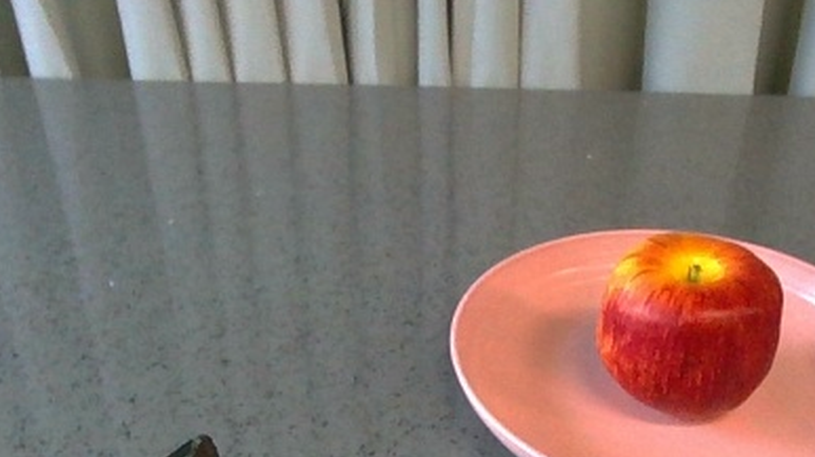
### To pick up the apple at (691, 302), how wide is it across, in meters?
It's about 0.066 m across.

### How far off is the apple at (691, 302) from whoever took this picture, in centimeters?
Depth: 30.5 cm.

